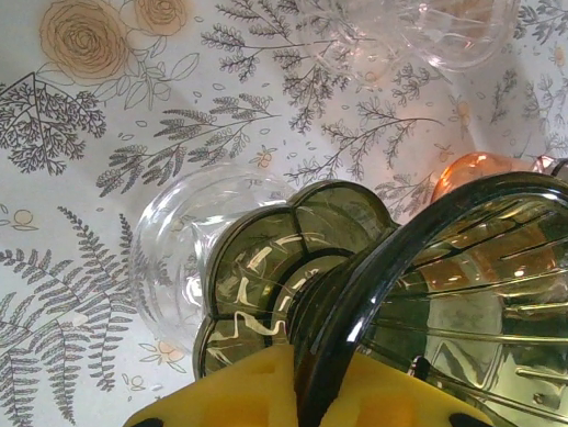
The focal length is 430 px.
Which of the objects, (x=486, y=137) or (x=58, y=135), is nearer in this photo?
(x=58, y=135)

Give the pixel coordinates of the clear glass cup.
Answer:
(179,255)

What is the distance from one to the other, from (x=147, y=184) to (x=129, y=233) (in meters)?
0.03

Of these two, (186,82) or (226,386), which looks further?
(186,82)

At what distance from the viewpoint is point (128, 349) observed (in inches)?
9.17

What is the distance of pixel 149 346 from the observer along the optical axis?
0.24 m

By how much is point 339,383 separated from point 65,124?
0.19 m

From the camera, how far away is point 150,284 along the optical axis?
9.25 inches

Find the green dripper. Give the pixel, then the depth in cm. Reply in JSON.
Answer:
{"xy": [492, 308], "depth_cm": 13.1}

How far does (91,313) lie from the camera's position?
0.731 feet

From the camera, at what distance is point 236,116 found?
0.25 metres

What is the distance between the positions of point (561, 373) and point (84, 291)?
20.8cm

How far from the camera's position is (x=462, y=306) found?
0.14 meters

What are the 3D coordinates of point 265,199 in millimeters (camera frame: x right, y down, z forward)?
(-11, -9, 262)

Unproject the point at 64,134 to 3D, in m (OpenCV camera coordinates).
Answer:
(-0.107, -0.038, 0.210)

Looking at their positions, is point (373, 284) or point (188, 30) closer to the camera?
point (373, 284)

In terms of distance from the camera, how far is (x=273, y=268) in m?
0.14

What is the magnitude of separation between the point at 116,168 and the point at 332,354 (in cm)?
18.5

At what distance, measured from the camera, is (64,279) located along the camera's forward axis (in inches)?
8.49
